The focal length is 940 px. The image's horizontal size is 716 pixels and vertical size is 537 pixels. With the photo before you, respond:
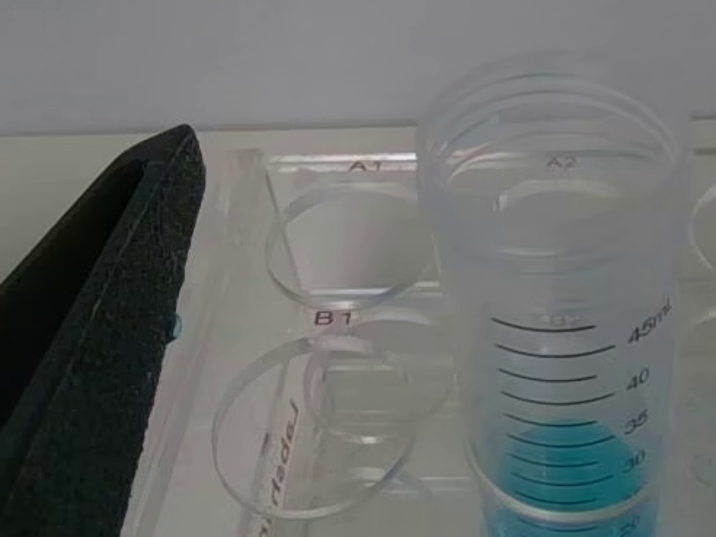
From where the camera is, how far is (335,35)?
0.28m

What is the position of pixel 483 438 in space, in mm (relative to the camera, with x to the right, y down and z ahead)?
(17, 22, 125)

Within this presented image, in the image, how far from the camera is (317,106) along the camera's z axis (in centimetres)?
29.6

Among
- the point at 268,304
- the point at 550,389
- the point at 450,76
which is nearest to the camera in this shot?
the point at 550,389

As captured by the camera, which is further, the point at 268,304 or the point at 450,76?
the point at 450,76

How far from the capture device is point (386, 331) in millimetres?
237

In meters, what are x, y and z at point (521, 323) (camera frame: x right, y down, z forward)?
(0.018, 0.006, 0.100)

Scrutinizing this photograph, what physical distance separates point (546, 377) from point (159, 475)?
0.15 metres

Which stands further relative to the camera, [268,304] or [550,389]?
[268,304]

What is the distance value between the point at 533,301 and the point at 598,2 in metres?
0.18

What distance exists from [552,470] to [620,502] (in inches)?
0.52

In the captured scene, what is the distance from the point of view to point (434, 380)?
22.5 centimetres

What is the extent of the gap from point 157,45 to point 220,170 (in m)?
0.04

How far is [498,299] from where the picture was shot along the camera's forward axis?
0.10 m

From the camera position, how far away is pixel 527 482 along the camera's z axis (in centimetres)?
12.4

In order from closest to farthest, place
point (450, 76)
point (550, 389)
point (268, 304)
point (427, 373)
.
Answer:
point (550, 389) < point (427, 373) < point (268, 304) < point (450, 76)

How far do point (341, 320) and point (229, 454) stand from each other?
1.66 inches

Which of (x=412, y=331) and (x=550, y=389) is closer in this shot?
(x=550, y=389)

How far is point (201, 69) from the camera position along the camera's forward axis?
29.0 cm

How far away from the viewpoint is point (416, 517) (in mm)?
206

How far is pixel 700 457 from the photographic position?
0.19 metres

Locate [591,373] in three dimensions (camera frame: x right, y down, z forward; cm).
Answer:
(2.6, 1.2, 10.4)

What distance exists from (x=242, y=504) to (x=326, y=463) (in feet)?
0.07
